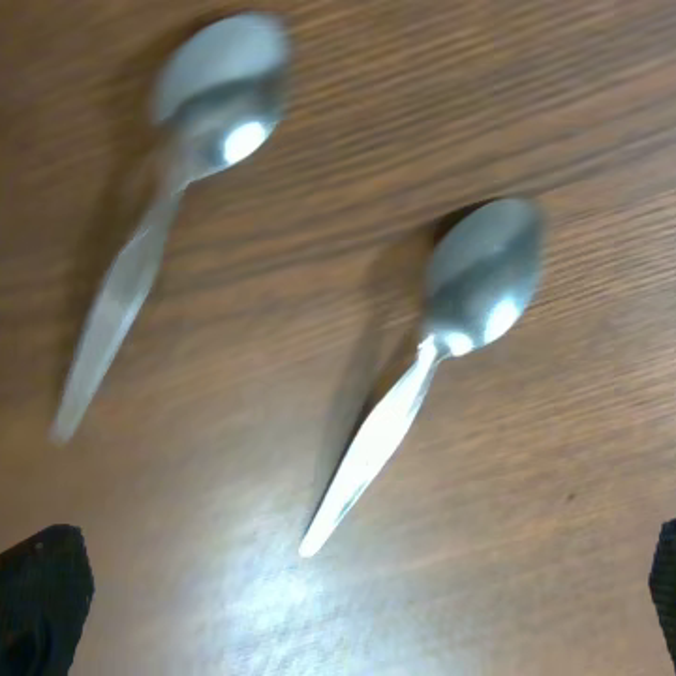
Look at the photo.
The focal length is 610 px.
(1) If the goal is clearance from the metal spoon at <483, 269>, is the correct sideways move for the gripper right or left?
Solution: left
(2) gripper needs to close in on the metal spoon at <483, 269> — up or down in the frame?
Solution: up
